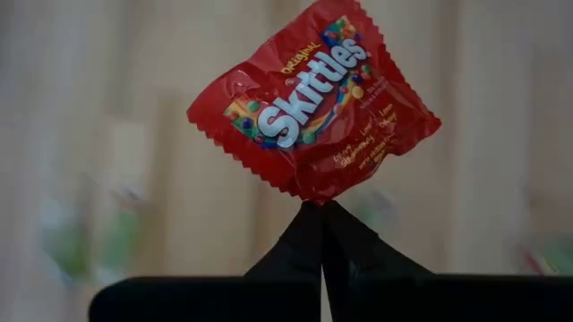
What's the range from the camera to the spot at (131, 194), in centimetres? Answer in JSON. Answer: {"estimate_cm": 23.3}
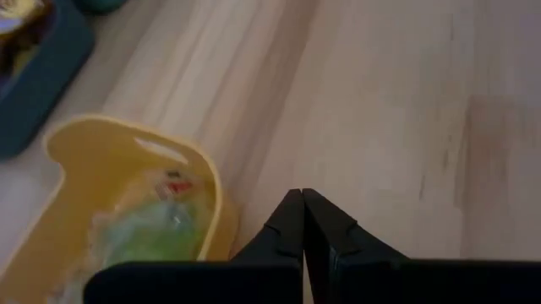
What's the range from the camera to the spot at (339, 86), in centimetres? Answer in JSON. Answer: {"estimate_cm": 18.4}
